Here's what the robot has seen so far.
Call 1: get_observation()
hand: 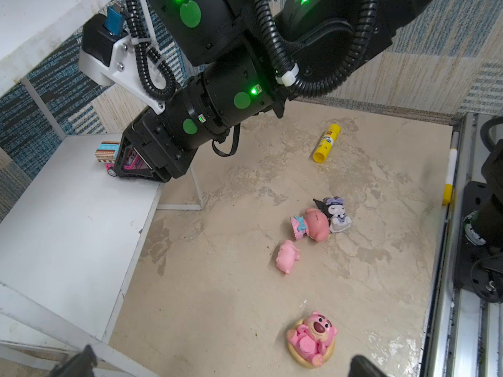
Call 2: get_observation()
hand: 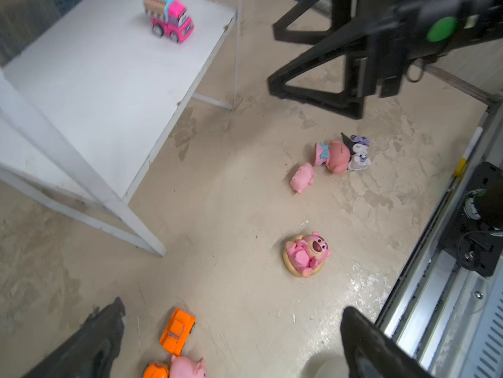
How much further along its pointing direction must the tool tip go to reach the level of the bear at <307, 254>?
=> 170 mm
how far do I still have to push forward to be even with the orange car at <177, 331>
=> 102 mm
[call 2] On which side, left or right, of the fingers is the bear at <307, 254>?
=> right
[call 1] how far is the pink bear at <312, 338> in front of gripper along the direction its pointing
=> 160 mm
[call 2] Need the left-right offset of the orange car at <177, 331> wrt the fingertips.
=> 61 mm to the left
